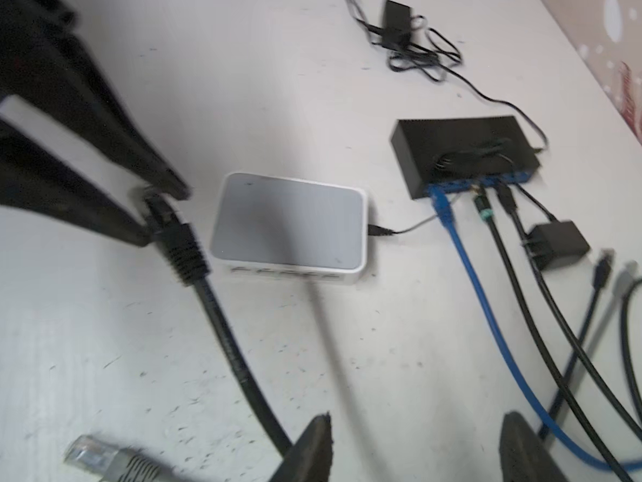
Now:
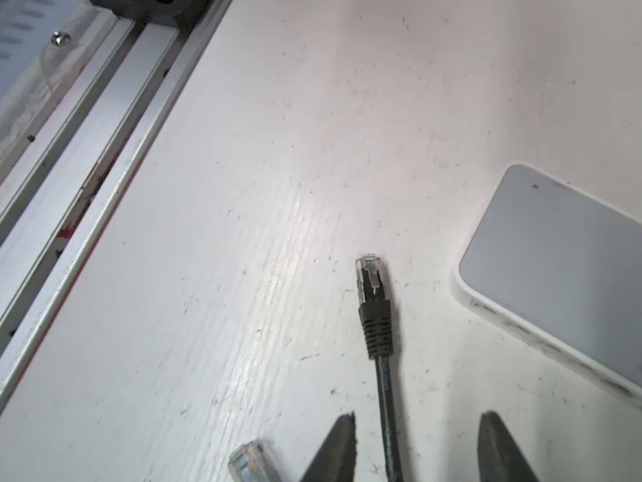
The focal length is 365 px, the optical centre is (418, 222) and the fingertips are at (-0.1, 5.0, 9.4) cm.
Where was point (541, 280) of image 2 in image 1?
[268, 237]
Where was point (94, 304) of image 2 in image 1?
out of view
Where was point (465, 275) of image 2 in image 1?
[218, 254]
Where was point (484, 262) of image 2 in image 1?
[231, 240]
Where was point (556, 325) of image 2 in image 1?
[286, 258]
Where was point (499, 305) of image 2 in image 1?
[248, 262]
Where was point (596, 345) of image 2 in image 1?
[311, 258]
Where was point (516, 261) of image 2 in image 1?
[249, 232]
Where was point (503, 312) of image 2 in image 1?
[253, 265]
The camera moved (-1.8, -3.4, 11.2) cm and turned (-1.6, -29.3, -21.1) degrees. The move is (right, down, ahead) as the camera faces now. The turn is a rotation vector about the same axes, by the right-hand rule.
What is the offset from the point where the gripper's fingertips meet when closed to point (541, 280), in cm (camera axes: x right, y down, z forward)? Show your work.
Match in image 1: (268, 237)
Lens distortion: small
Corrected for the turn = (268, 237) rotated by (1.6, 29.3, 21.1) degrees = (465, 208)
Shift in x = 465 - 541 = -76 px
Pixels from centre = 465 - 418 = 47 px
Depth = (focal length * move right - pixels from centre * move ahead) / shift = (365 * (-1.8) - 47 * 11.2) / (-76) = (-657 - 526.4) / (-76) = -1183.4 / (-76) = 15.6 cm
Right of the camera: about 5.2 cm
Down from the camera: about 2.3 cm
From the fingertips = (right, down, depth) - fingertips = (5.2, 2.3, 15.6) - (-0.1, 5.0, 9.4) = (5.3, -2.7, 6.2) cm
Between the fingers? no
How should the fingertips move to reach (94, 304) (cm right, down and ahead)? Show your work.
Match in image 1: out of view, so can't triangulate
Estimated depth: about 16.9 cm
Right of the camera: about -15.1 cm
Down from the camera: about 3.5 cm
From the fingertips = (right, down, depth) - fingertips = (-15.1, 3.5, 16.9) - (-0.1, 5.0, 9.4) = (-15.0, -1.5, 7.5) cm
Between the fingers? no
